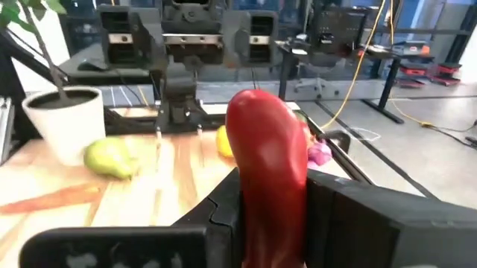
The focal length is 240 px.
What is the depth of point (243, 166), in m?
0.081
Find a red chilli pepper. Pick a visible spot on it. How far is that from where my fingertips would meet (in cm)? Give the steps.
Where the fingertips would meet: pixel (266, 174), depth ≈ 10.9 cm
Red chilli pepper: pixel (267, 157), depth ≈ 7.6 cm
Forward = object depth - fingertip depth = 7.6 - 10.9 = -3.3 cm
Right of the fingertips ≈ -0.3 cm
Down from the fingertips ≈ -1.1 cm
Total distance = √(forward² + right² + down²) = √((-3.3)² + (-0.3)² + (-1.1)²) = 3.5 cm
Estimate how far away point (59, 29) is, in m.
2.954
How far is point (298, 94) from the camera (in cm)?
363.2
